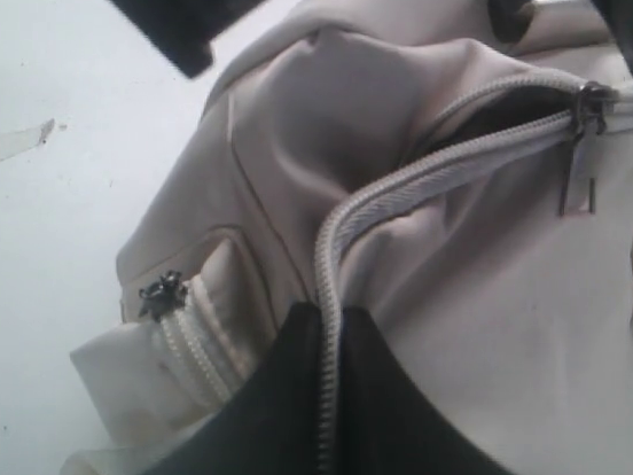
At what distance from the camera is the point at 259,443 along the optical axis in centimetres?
7.2

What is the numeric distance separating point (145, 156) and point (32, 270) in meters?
0.083

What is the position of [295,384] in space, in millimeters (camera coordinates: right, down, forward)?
(-3, 22, 87)

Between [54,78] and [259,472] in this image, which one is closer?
[259,472]

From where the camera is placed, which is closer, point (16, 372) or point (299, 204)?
point (299, 204)

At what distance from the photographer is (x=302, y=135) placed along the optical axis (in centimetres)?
13.6

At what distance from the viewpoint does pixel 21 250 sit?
0.959 ft

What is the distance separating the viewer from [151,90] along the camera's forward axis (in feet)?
1.113

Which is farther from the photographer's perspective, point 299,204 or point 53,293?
point 53,293

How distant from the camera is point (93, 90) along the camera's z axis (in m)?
0.331

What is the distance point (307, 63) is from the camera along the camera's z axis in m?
0.135

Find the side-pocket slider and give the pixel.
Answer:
(163, 293)

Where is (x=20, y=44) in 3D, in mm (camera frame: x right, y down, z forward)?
(-173, -113, 331)

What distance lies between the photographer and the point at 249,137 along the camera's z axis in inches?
5.29

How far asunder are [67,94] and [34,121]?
0.024 metres

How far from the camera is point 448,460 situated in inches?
2.72

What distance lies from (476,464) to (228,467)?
2.9 centimetres

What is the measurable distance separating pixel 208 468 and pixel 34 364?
0.245 meters
